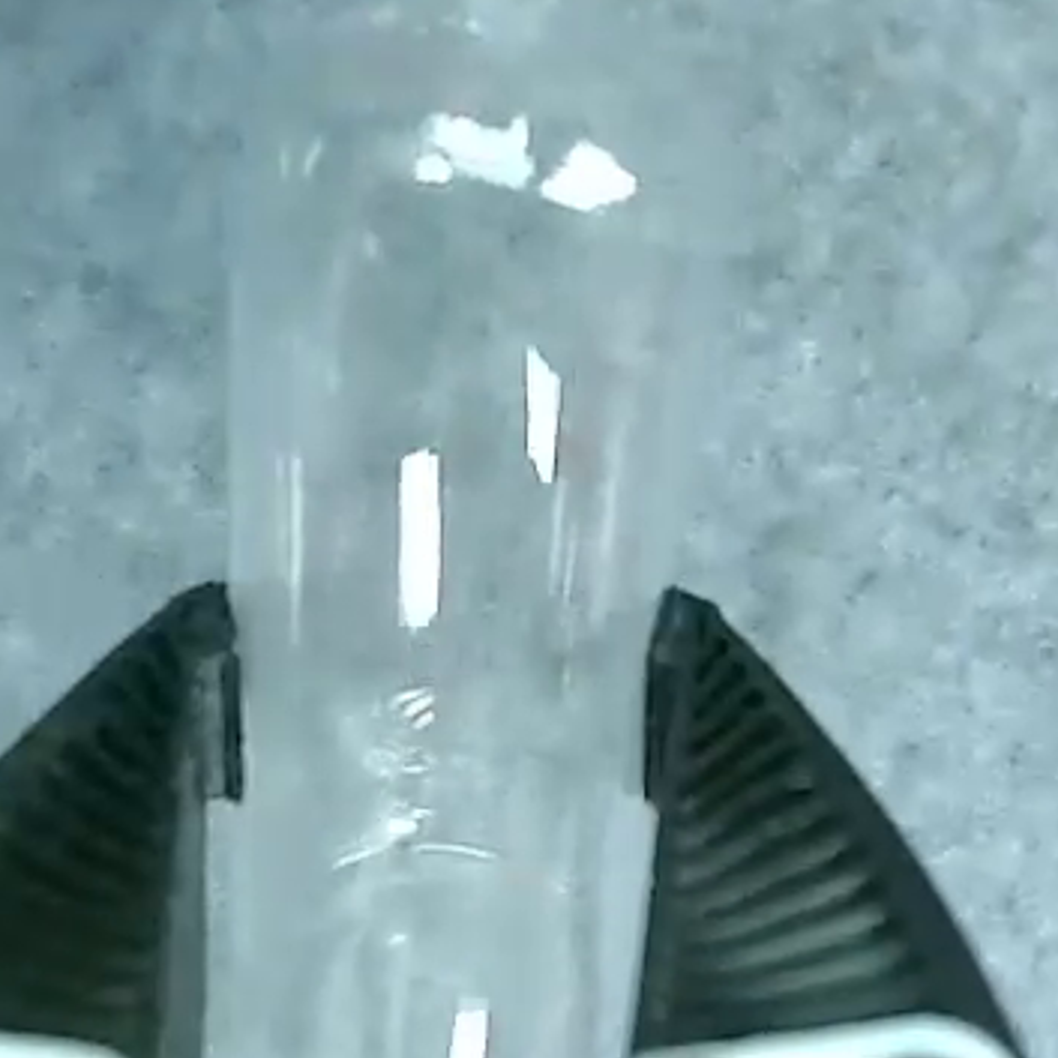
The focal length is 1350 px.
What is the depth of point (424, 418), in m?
0.15
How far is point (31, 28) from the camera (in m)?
0.15
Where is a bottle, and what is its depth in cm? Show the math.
Location: (469, 283)
Edges: (233, 430), (685, 441)
Span in pixels = √((685 − 233)² + (441 − 430)²) = 452 px
Physical span ≈ 5.3 cm
Depth = focal length × physical span ÷ span in pixels = 1350 × 5.3 ÷ 452 = 15.8 cm
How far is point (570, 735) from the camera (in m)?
0.16
